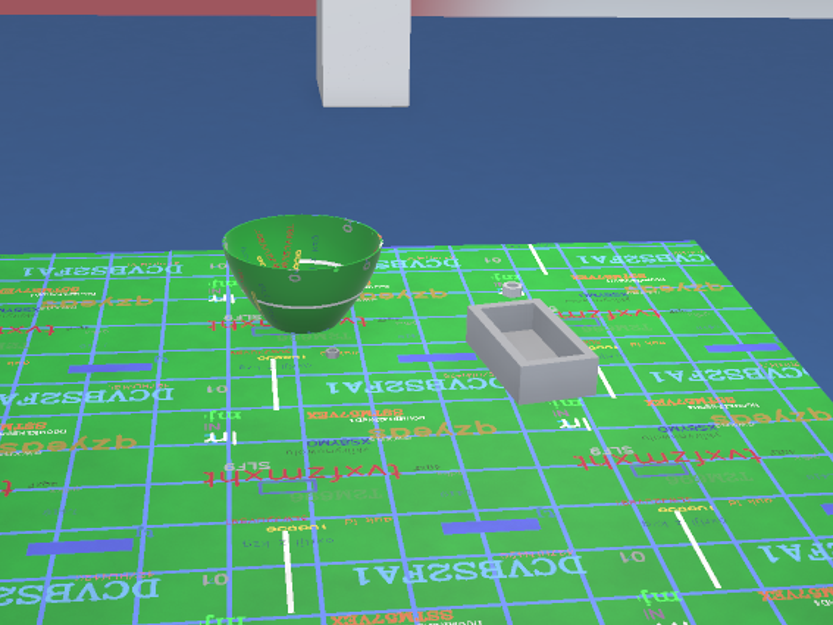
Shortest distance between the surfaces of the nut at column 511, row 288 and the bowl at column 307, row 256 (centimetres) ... 12.5
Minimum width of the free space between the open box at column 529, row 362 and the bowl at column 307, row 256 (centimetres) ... 8.0
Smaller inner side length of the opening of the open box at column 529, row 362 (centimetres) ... 4.6
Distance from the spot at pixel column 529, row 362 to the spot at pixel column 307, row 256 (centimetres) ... 25.9
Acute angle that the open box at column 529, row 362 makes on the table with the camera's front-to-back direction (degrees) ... 18
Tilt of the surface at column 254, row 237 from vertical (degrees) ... 17
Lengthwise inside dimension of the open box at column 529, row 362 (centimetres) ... 10.0
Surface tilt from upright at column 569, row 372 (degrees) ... 0
